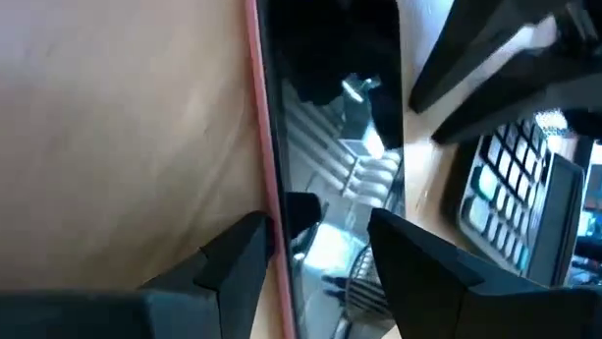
What distance separates the spot at (568, 92) from the camera? -> 132 mm
When you look at this photo, can you tell me which of the two, the spot at (396, 80) or the spot at (259, 117), is positioned farther away from the camera that took it? -> The spot at (396, 80)
If I'm looking through this camera, how far away is the spot at (416, 13)? -> 148 mm
Calculate the distance from the spot at (396, 80) to the spot at (259, 117). -> 68 mm
